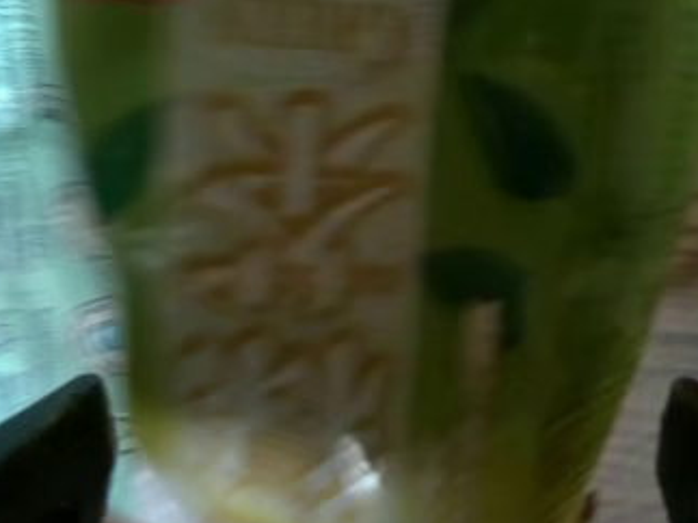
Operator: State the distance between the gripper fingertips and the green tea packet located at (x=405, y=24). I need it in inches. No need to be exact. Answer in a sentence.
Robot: The green tea packet located at (x=405, y=24) lies roughly 2 in from the fingertips.
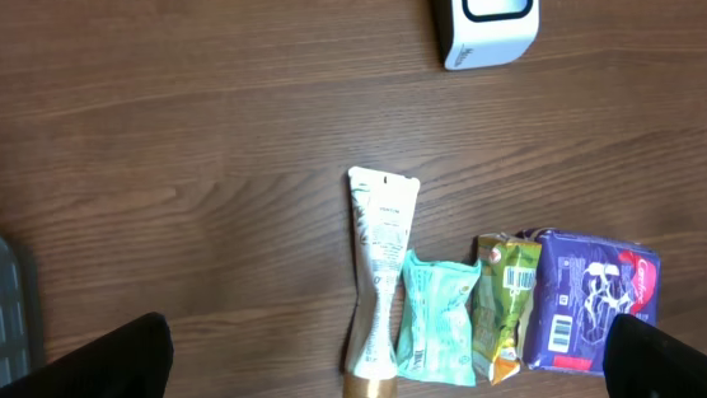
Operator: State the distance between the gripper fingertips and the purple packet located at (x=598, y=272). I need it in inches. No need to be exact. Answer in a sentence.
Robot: The purple packet located at (x=598, y=272) lies roughly 14 in from the fingertips.
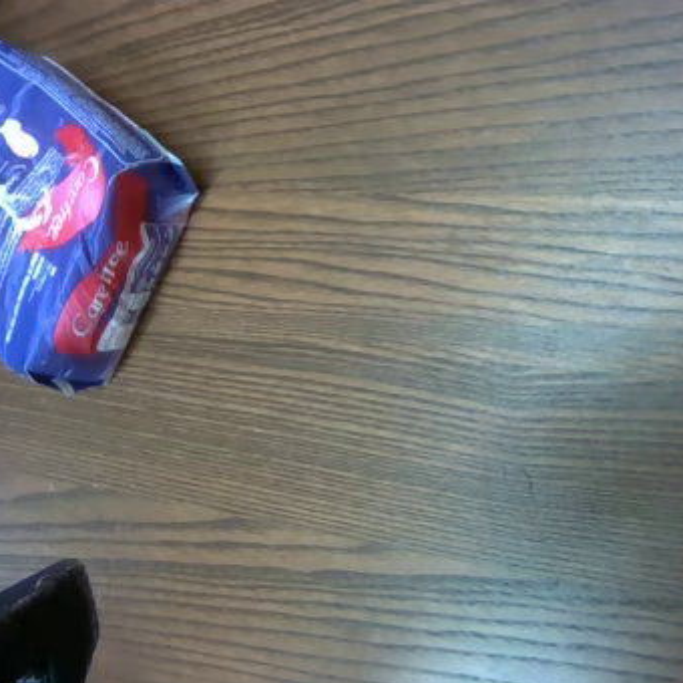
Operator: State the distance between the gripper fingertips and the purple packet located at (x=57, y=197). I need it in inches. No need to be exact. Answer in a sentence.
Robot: The purple packet located at (x=57, y=197) lies roughly 11 in from the fingertips.
